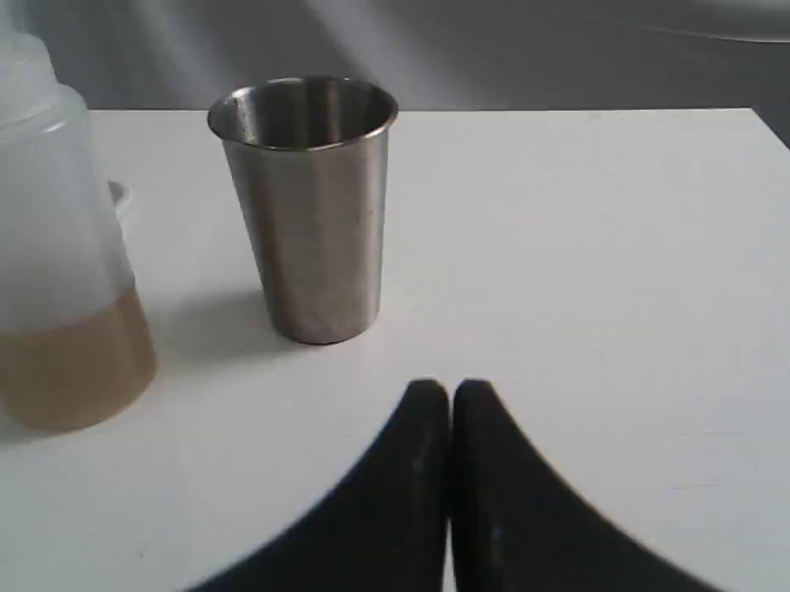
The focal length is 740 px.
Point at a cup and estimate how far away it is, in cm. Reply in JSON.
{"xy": [309, 214], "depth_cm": 34.6}
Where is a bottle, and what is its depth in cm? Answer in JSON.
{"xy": [32, 239], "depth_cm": 28.7}
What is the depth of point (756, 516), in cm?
32.1
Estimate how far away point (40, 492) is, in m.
0.31
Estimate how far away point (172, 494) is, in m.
0.32
